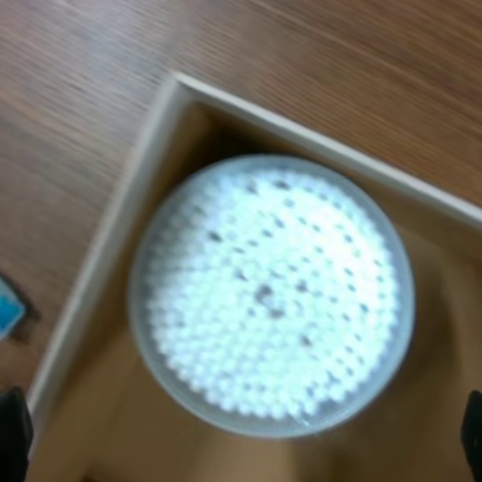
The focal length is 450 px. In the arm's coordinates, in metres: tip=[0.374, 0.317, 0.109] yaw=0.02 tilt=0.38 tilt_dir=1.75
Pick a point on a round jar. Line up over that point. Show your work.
Round jar: at (269, 297)
Where the gripper would land: (265, 357)
Offset right in the image ~ 0.001 m
Offset up in the image ~ 0.018 m
Image right, in the arm's axes = (cos(yaw), sin(yaw)) = (cos(0.02), sin(0.02)) = (1.000, 0.020)
Image up, in the arm's axes = (-sin(yaw), cos(yaw)) = (-0.020, 1.000)
Move = offset right * image right + offset up * image up = 0.001 * (1.000, 0.020) + 0.018 * (-0.020, 1.000) = (0.001, 0.018) m
Target = tip + move = (0.374, 0.317) + (0.001, 0.018) = (0.375, 0.335) m
Length of the move = sqrt(0.001**2 + 0.018**2) = 0.018 m
Lined up before the move (within 0.02 m)? 0.018 < 0.02, so yes
